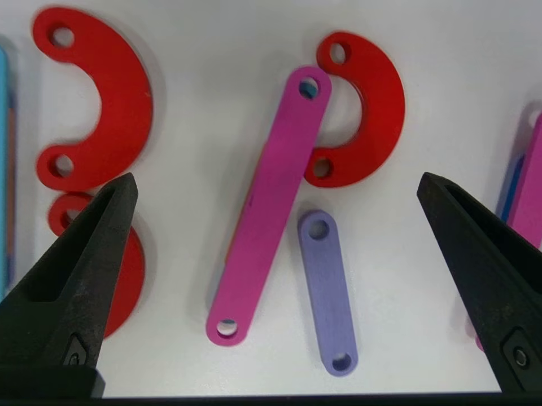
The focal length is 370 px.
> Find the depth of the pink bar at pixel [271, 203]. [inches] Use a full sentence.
The pink bar at pixel [271, 203] has a depth from the camera of 6.4 in.
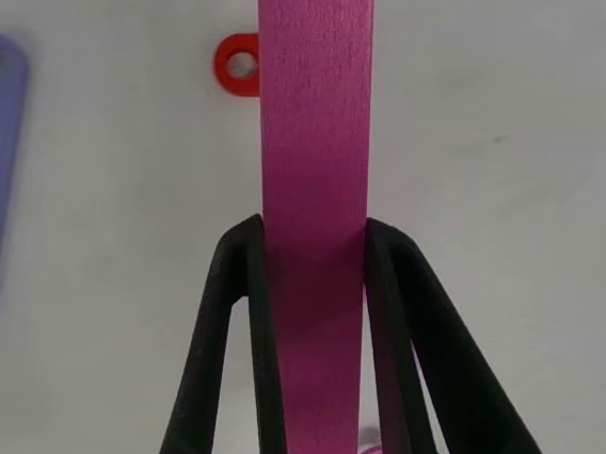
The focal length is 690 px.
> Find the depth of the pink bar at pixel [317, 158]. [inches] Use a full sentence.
The pink bar at pixel [317, 158] has a depth from the camera of 4.6 in.
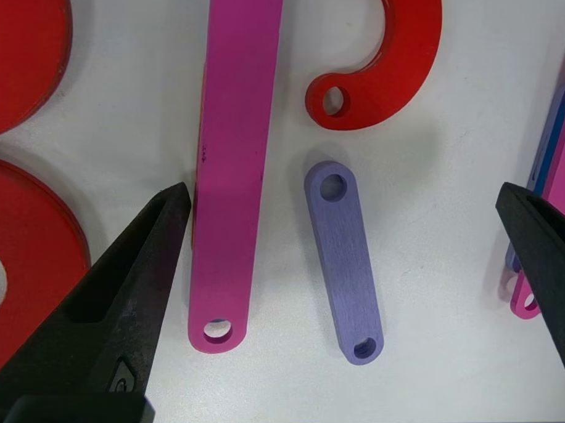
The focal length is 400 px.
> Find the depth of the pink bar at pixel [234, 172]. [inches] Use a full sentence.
The pink bar at pixel [234, 172] has a depth from the camera of 5.0 in.
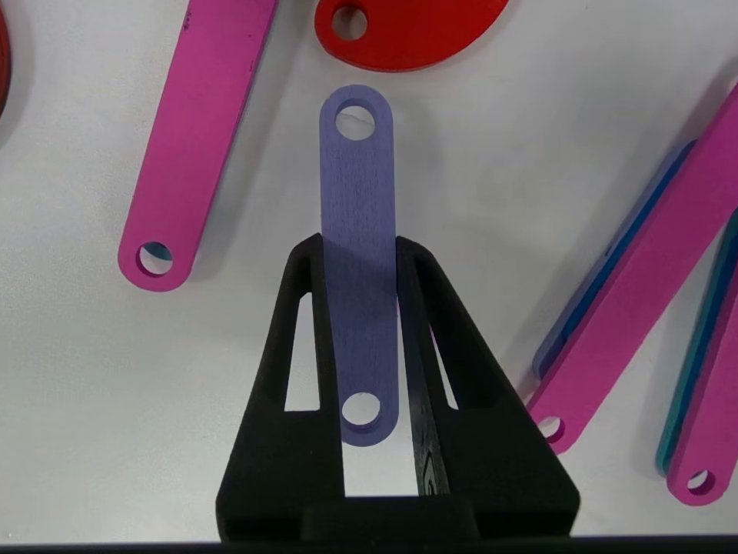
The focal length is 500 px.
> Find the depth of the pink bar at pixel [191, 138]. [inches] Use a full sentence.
The pink bar at pixel [191, 138] has a depth from the camera of 4.9 in.
